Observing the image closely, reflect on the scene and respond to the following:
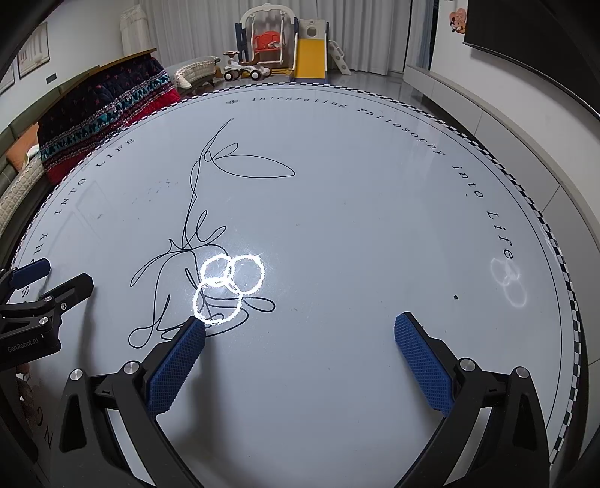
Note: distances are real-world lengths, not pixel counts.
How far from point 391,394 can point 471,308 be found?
3.06 inches

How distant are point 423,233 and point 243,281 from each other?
0.428 feet

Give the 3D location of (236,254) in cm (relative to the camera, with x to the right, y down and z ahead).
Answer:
(-4.1, 0.1, 14.3)

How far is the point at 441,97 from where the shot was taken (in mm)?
1157

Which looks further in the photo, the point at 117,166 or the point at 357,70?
the point at 357,70

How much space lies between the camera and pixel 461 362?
0.061 m

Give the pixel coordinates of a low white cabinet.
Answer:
[506,120]

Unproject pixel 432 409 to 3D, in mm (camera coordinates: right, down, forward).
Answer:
(69, 82, 85)

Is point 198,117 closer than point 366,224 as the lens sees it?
No

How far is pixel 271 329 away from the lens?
11.6 centimetres

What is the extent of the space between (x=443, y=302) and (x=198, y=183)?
0.216m

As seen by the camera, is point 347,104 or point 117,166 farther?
point 347,104

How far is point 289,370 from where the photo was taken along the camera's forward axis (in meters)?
0.103

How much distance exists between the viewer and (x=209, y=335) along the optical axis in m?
0.113

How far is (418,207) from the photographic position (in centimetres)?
16.9

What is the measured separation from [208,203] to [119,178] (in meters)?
0.164

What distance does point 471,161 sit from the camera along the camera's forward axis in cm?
22.8

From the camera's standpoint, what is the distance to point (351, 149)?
0.220 m
